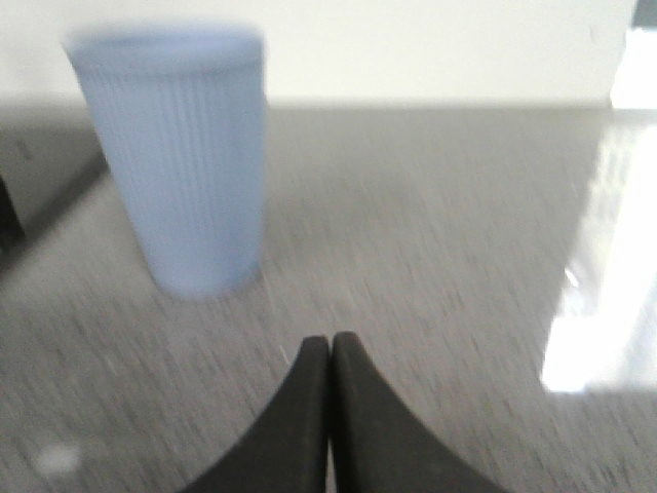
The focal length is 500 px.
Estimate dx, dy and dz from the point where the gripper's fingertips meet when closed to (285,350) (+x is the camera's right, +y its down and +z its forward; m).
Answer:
(-0.021, 0.019, 0.105)

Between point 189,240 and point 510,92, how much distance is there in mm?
453

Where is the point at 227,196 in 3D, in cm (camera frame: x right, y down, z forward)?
(-4.6, -1.7, 21.8)

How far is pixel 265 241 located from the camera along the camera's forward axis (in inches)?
12.15

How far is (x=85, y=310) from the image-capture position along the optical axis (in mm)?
247

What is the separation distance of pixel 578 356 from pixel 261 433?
0.19 m

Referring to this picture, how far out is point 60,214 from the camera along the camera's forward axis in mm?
335

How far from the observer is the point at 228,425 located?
186mm

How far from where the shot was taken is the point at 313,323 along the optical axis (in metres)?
0.24

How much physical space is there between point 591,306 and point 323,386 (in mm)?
210

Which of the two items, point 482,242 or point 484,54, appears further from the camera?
point 484,54

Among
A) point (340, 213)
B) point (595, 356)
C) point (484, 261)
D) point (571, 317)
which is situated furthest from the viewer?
point (340, 213)

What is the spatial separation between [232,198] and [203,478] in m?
0.17

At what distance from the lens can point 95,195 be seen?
37.1 cm

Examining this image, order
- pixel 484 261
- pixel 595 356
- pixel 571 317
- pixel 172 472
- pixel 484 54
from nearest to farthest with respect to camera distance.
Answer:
pixel 172 472, pixel 595 356, pixel 571 317, pixel 484 261, pixel 484 54

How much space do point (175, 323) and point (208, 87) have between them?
0.368ft

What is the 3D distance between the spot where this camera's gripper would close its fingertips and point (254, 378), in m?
0.10

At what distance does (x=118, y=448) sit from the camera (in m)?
0.18

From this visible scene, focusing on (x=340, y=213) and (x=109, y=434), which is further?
(x=340, y=213)

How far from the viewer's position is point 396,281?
10.65 inches

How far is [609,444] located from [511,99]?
45.5 cm

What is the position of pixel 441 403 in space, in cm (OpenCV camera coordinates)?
(4.2, 6.5, 19.6)

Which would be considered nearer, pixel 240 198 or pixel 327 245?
pixel 240 198

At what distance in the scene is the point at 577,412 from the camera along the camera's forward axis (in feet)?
0.63

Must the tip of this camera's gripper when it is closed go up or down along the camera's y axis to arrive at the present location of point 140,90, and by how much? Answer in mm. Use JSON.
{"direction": "up", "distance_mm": 85}

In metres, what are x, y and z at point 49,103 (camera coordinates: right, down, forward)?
(-0.311, -0.146, 0.557)

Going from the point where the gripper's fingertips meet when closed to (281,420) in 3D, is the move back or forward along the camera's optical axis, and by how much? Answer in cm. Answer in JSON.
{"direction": "back", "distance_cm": 3.9}
